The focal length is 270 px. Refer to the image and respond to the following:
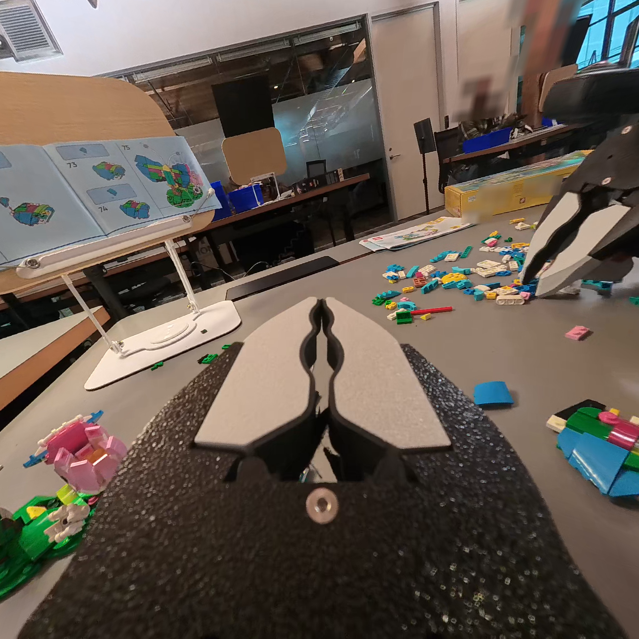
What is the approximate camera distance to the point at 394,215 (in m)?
4.160

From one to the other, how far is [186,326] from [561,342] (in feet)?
1.568

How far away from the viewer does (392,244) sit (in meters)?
0.563

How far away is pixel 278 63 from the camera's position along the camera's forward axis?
3182 millimetres

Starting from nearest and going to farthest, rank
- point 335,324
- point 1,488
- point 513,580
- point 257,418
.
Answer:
point 513,580 < point 257,418 < point 335,324 < point 1,488

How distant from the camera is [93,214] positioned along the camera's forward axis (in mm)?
352

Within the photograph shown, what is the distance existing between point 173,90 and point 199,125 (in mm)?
416

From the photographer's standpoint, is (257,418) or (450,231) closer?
(257,418)

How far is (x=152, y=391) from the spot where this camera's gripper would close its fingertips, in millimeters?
277

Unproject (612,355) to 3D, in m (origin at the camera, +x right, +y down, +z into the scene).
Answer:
(0.209, 0.026, 0.191)

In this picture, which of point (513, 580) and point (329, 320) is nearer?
point (513, 580)

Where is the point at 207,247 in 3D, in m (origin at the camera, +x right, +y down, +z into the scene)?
(-0.828, -0.535, 1.982)

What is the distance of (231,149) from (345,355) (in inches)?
68.26

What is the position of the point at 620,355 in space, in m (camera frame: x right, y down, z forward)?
(0.213, 0.026, 0.190)

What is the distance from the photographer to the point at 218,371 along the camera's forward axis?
8.3cm

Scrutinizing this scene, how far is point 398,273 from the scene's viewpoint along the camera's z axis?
0.434m

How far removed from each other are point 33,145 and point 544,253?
0.600m

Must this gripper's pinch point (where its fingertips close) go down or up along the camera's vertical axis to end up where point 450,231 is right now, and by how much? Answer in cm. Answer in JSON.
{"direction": "up", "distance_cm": 17.2}

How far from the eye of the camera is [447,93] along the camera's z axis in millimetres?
3702

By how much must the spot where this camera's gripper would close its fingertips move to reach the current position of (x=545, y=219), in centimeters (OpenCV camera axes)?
(23.3, -9.4, 13.3)

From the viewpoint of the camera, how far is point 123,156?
1.279ft

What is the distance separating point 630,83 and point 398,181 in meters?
4.440

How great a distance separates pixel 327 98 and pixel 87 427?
4.373 m

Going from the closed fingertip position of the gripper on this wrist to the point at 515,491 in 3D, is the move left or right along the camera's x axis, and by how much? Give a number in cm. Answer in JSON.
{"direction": "right", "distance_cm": 4.0}

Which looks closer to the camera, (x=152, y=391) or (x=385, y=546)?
(x=385, y=546)

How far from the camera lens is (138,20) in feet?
8.821

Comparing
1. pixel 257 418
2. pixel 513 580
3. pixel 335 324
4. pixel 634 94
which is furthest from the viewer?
pixel 634 94
